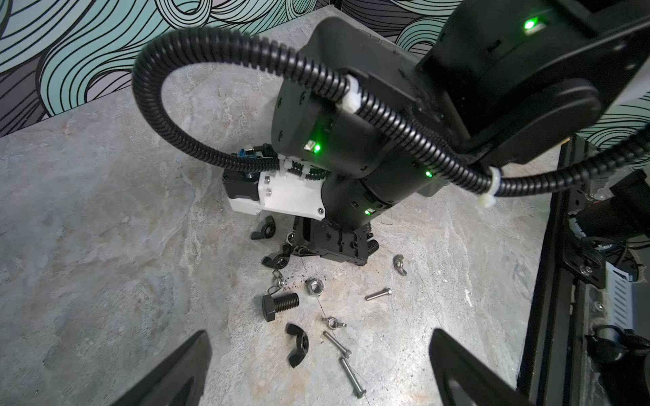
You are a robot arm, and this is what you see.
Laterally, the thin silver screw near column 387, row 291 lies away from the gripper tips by 8.7cm to the right.
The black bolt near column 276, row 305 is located 18.0cm from the end effector's fingertips.
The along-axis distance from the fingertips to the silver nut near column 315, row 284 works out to 15.4cm.
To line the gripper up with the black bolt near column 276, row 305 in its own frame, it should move 5.0cm to the left and 12.3cm down.
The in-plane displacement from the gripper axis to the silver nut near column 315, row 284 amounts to 0.8cm to the left and 12.4cm down.
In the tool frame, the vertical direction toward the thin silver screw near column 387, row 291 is down.
